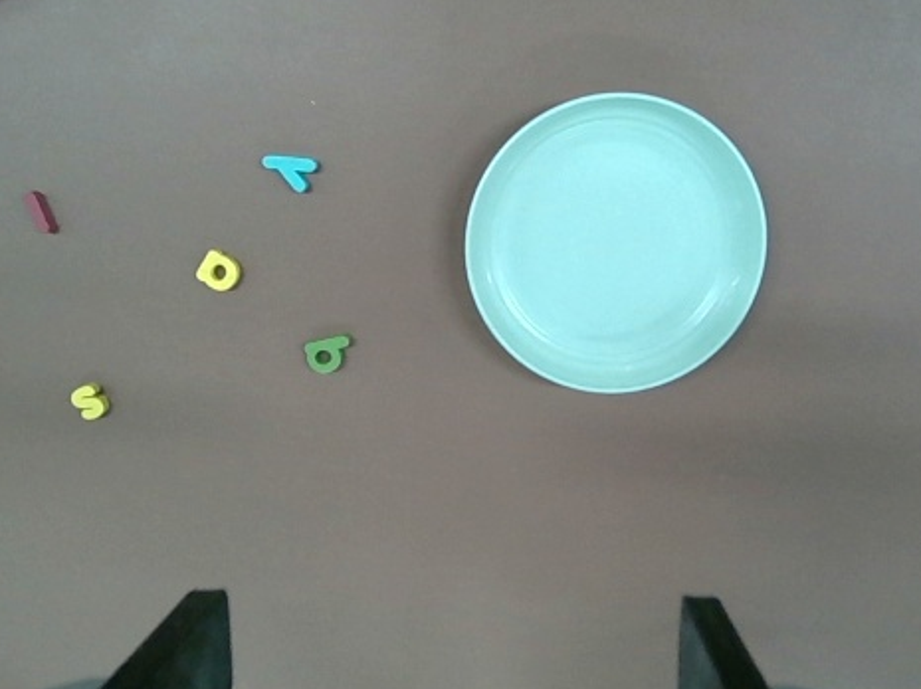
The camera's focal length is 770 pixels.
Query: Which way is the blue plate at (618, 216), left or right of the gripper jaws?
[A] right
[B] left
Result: A
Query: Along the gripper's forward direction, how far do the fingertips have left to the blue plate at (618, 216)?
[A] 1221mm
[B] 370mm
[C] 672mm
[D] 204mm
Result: B
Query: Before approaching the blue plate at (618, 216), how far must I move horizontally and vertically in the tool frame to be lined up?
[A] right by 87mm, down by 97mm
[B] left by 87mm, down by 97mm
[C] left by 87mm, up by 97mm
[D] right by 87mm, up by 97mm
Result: D
